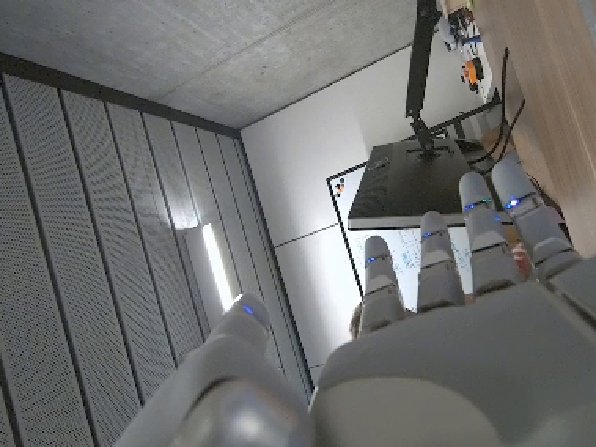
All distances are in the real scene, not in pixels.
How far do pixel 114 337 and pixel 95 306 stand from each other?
136mm

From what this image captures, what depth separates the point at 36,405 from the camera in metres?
1.263

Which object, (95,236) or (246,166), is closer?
(95,236)

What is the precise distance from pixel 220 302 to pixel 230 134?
3.948 feet

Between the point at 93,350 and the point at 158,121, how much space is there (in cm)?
115.2

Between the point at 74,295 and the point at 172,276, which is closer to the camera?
the point at 74,295

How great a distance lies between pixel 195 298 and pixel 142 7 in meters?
1.223

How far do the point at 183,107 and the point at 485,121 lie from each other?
1.811 m

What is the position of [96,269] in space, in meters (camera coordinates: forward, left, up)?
(1.566, 0.785, -0.171)

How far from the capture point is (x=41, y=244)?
1431mm

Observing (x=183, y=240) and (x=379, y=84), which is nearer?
(x=183, y=240)

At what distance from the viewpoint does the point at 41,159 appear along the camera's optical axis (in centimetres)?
152.9

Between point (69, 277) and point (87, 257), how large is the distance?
104 mm

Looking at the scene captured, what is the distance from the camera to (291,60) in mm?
2041

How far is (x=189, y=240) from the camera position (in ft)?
6.589

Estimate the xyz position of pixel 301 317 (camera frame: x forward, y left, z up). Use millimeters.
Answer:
(2543, -41, -618)

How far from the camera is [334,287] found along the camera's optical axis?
8.026ft

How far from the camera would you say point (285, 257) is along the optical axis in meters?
2.594

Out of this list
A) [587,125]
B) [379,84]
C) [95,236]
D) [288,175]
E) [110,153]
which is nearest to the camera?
[587,125]

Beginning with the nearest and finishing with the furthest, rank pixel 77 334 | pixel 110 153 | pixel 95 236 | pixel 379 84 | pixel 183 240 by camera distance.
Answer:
1. pixel 77 334
2. pixel 95 236
3. pixel 110 153
4. pixel 183 240
5. pixel 379 84

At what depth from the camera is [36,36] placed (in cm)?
148.3

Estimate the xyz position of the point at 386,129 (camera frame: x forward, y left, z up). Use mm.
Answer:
(2317, -612, 590)

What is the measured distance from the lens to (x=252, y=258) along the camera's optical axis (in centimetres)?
240.0
